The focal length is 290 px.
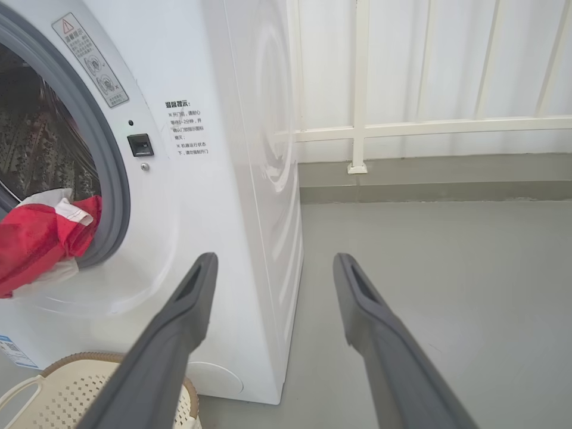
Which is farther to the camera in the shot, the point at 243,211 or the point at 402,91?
the point at 402,91

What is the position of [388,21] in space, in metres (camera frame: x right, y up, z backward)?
(0.313, 0.591, -0.892)

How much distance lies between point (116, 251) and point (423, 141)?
1092 mm

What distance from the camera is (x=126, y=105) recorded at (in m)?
0.253

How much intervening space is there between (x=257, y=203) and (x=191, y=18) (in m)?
0.184

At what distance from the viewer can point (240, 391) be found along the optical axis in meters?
0.455

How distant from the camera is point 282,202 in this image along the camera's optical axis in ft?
1.529

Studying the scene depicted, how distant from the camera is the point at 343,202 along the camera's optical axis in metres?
1.033

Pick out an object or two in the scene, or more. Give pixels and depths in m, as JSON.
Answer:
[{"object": "white railing", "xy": [451, 126], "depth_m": 0.958}]

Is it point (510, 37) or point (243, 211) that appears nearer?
point (243, 211)

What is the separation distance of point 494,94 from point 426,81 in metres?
0.236

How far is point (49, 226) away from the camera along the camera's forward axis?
0.312 metres

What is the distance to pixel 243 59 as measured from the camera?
0.896 ft

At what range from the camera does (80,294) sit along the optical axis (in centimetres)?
40.9

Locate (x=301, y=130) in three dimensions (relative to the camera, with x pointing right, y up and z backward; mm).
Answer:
(53, 289, -1010)

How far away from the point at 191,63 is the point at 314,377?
523mm

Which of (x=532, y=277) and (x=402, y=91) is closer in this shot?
(x=532, y=277)

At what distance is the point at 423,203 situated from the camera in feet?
3.186
